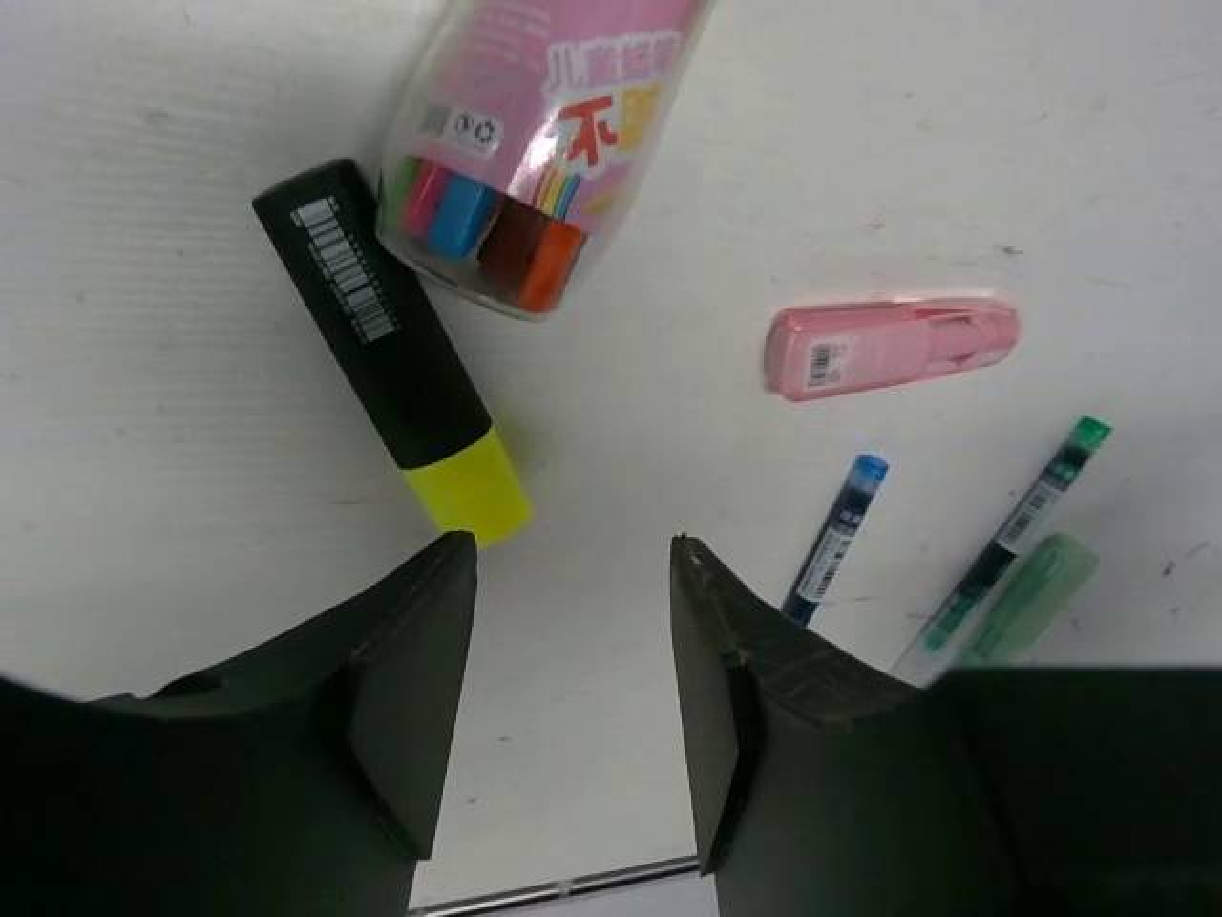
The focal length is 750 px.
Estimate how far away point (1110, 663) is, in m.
0.38
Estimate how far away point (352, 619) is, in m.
0.10
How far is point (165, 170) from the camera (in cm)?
15.8
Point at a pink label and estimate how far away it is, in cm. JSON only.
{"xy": [548, 94], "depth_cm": 13.2}
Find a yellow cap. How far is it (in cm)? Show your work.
Position in the image: (468, 491)
Edges: (432, 515), (515, 475)
Size in the image = sqrt((515 - 432)^2 + (515 - 475)^2) = 92 px
Actual size: about 2.5 cm
Depth = focal length * actual size / size in the image = 750 * 2.5 / 92 = 20.4 cm
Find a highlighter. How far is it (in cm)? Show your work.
Position in the image: (367, 300)
Edges: (299, 176), (495, 542)
Size in the image = sqrt((495 - 299)^2 + (542 - 176)^2) = 415 px
Actual size: about 10.3 cm
Depth = focal length * actual size / size in the image = 750 * 10.3 / 415 = 18.6 cm
